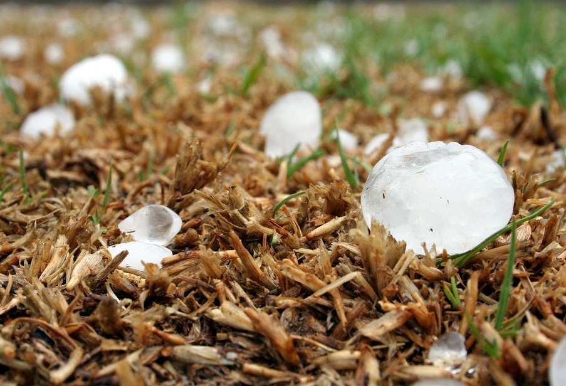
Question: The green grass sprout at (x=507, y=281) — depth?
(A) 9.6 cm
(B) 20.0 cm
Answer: B

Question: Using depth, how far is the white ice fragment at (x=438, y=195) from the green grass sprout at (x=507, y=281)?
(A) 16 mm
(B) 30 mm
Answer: B

